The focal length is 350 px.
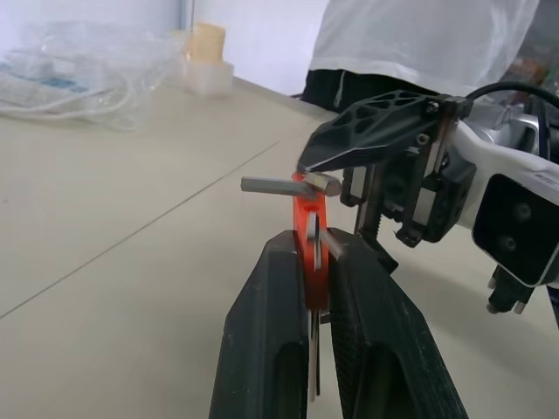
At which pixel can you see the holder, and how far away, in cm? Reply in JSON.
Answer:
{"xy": [309, 244], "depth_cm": 8.3}

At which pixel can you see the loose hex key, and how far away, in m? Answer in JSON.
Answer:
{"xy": [288, 184], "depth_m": 0.097}

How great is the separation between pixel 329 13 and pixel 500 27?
1.064 ft

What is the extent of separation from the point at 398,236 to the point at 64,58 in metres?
0.558

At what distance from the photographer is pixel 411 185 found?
0.171m

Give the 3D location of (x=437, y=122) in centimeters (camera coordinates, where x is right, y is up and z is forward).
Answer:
(7.2, 4.2, 16.0)

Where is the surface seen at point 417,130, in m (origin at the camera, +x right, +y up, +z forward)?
(0.060, 0.036, 0.154)

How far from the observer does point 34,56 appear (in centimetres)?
49.4

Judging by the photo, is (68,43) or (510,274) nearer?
(510,274)

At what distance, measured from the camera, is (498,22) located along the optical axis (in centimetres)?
61.9

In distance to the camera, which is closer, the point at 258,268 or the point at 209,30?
the point at 258,268

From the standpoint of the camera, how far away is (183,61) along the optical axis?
24.66 inches

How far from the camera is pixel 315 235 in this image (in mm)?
85

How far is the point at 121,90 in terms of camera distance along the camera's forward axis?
1.602 ft

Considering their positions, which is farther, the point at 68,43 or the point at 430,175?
the point at 68,43

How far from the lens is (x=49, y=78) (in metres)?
0.472

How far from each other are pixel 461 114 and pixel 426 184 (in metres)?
0.042

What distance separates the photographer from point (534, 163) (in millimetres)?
155

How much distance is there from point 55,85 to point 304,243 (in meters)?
0.529

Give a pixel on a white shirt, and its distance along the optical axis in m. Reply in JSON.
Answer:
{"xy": [418, 44], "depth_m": 0.641}
